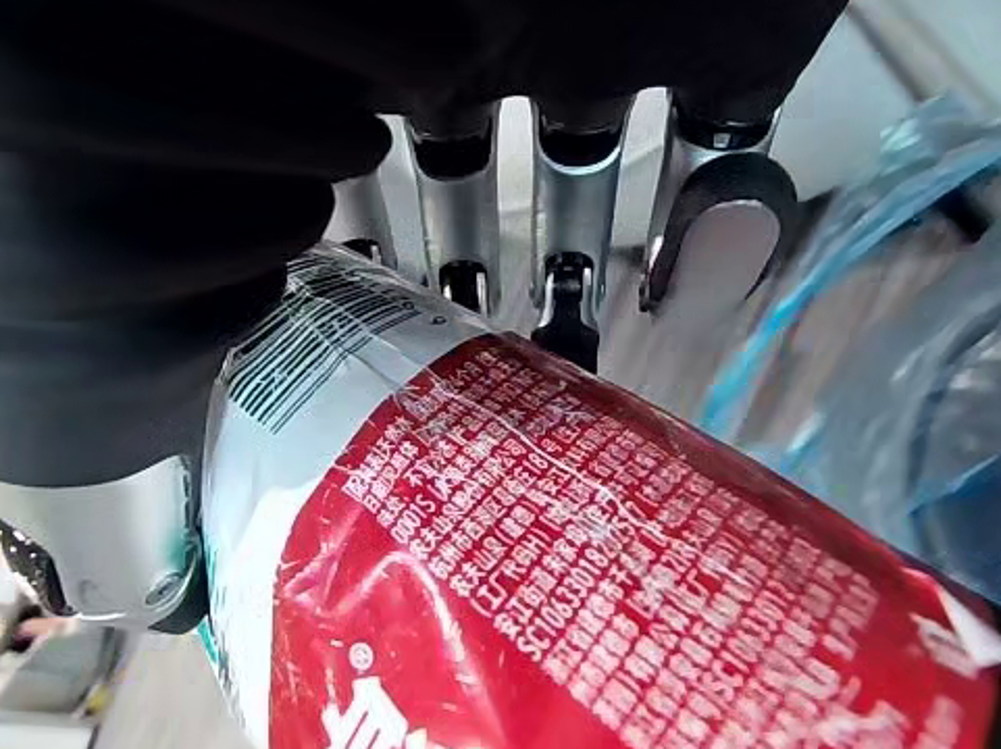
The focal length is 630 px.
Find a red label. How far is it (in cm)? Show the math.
Position in the image: (579, 650)
Edge pixels: (275, 610), (941, 610)
Apparent size = 941 − 275 = 666 px
Real size ≈ 6.9 cm
Depth = focal length × real size ÷ apparent size = 630 × 6.9 ÷ 666 = 6.5 cm
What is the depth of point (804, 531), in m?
0.067
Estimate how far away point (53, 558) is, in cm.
7.5
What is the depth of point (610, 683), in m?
0.059
